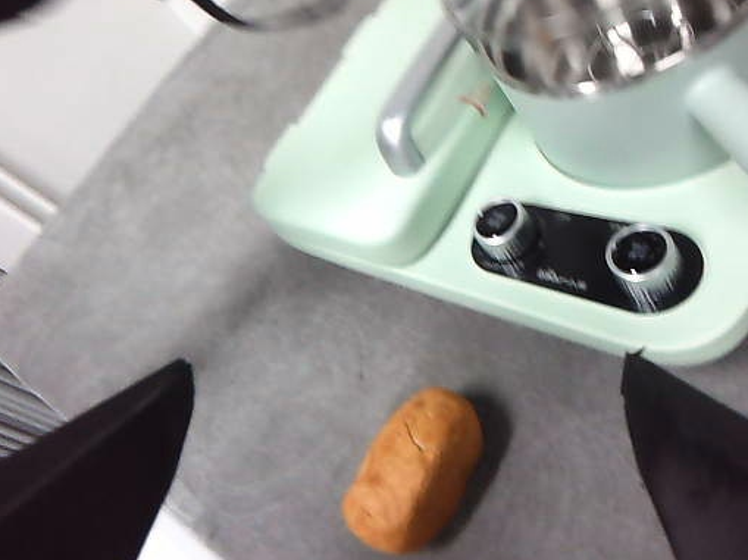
- Is the knob at (641, 255) less than 6 inches away from the gripper tips or not? Write 1 for yes and 0 for no.
- 0
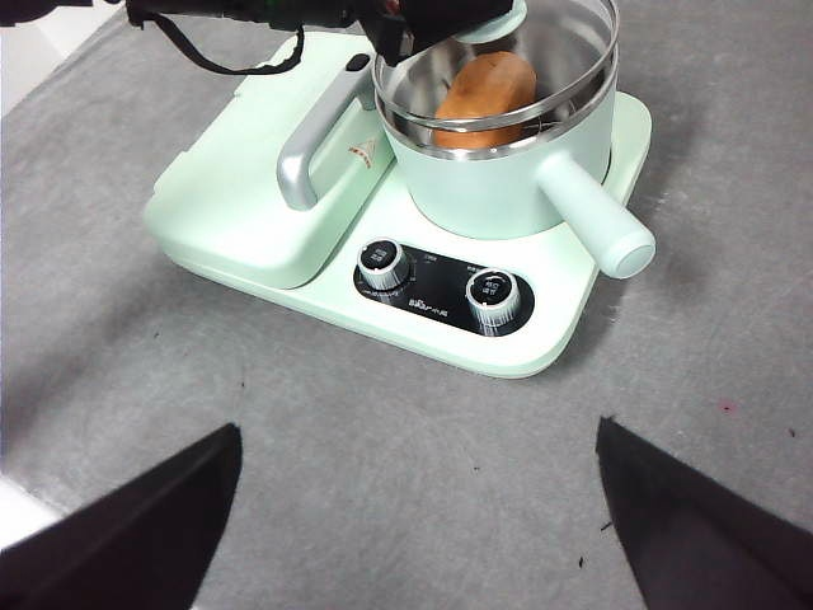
- Is the orange-brown potato less than 28 inches away from the gripper tips or not? Write 1 for yes and 0 for no.
- 1
